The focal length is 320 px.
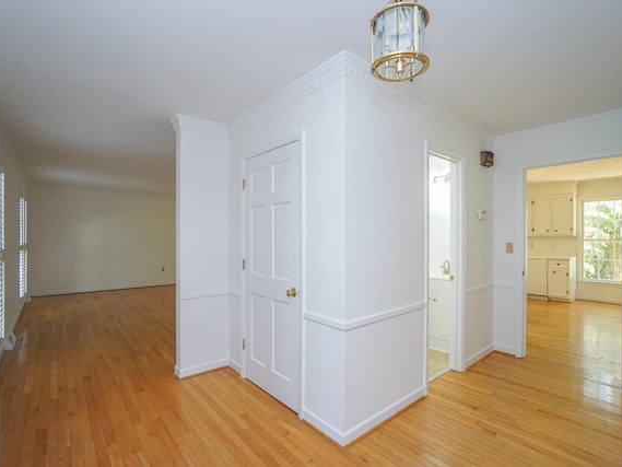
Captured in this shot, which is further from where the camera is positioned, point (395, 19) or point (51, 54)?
point (51, 54)

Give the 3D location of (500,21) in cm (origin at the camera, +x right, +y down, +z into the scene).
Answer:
(102, -114, 170)

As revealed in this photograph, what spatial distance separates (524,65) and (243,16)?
6.10 feet

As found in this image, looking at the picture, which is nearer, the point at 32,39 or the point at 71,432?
the point at 32,39

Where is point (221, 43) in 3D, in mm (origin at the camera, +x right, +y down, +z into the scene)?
(-536, -1144, 1963)

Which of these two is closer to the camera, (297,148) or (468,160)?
(297,148)

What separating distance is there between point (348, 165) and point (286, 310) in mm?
1256

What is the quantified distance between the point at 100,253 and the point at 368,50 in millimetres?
8433

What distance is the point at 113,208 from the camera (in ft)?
27.2

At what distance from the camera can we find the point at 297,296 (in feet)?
8.14

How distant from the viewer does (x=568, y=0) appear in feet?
5.07

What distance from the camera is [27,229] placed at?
24.1 feet

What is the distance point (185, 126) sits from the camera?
3.22 m

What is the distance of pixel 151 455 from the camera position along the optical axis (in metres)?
2.06

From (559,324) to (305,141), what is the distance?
508cm

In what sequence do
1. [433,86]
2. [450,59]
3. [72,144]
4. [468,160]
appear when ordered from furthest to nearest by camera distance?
[72,144] > [468,160] > [433,86] > [450,59]

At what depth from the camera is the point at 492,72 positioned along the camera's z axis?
226 cm

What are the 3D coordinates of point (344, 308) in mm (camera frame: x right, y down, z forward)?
(224, 493, 2101)

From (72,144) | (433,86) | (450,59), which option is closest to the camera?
(450,59)

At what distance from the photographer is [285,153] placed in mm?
2604

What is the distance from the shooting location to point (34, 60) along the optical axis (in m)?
2.22

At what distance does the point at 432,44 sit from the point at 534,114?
5.86 ft

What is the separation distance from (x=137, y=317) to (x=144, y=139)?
315 cm
